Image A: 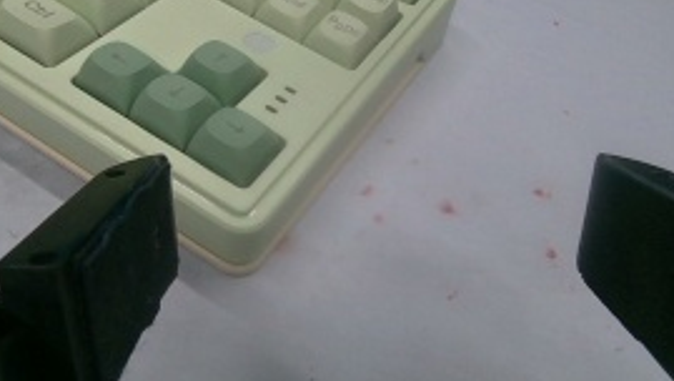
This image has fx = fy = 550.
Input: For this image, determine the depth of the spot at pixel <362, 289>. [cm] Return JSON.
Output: {"result_cm": 15.3}
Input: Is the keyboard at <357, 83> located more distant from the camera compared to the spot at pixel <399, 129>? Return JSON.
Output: {"result": false}
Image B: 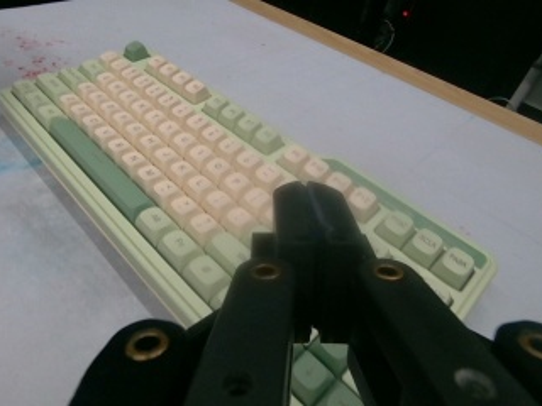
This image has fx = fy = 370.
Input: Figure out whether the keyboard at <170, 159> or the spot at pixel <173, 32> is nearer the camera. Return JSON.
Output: {"result": "keyboard at <170, 159>"}
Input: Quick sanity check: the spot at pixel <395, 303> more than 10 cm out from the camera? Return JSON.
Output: {"result": false}
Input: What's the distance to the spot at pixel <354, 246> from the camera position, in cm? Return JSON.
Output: {"result_cm": 8.1}
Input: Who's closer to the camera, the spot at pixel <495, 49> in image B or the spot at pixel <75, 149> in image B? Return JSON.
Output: {"result": "spot at pixel <75, 149> in image B"}
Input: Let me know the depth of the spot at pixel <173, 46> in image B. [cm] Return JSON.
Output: {"result_cm": 44.5}
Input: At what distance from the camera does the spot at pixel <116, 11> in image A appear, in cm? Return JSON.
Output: {"result_cm": 16.0}
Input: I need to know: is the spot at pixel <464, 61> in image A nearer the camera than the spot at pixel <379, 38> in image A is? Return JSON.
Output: {"result": false}
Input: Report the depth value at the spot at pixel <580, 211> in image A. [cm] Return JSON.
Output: {"result_cm": 19.6}
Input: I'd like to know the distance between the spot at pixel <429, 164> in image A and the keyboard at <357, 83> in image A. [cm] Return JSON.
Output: {"result_cm": 4.2}
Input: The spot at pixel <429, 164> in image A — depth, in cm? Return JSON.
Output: {"result_cm": 19.1}
